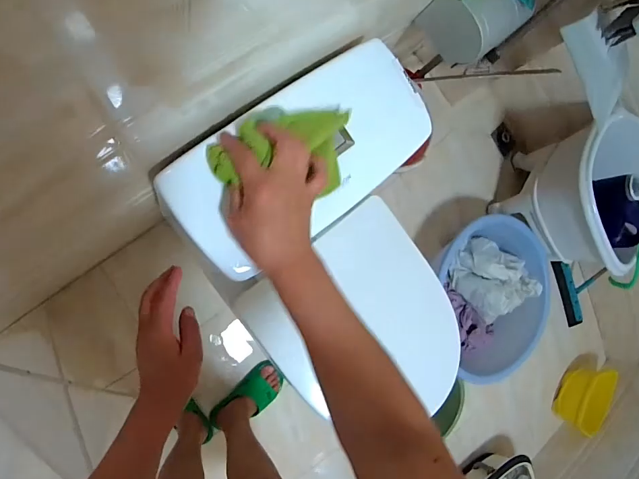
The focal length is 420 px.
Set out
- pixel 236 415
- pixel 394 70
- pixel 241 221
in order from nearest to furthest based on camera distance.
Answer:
pixel 241 221 < pixel 394 70 < pixel 236 415

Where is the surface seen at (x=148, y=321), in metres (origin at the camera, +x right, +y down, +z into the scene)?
(-0.167, 0.086, 0.386)

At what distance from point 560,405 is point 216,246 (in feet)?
6.174

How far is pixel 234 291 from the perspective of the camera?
71.0 centimetres

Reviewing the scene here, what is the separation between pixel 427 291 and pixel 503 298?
57.6 cm

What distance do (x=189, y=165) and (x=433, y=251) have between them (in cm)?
103.3

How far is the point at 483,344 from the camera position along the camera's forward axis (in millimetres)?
1273

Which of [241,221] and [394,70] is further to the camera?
[394,70]

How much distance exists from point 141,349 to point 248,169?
0.208 metres

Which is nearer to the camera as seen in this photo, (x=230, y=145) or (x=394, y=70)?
(x=230, y=145)

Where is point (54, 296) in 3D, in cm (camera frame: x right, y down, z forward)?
(-66.0, 16.2, 89.6)

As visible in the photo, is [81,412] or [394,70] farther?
[81,412]

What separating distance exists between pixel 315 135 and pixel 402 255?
0.400 m

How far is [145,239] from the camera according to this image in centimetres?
99.2

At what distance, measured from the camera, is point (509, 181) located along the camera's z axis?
1.468 meters

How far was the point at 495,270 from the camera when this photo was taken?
1194mm

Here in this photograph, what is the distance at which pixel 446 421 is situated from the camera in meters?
1.345

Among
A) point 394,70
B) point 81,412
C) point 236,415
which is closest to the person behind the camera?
point 394,70

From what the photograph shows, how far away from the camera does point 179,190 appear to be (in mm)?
412

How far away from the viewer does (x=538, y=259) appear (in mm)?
1262

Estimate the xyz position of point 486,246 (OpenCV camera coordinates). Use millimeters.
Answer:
(553, 33, 1283)

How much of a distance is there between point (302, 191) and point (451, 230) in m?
1.028

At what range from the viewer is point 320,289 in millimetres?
392
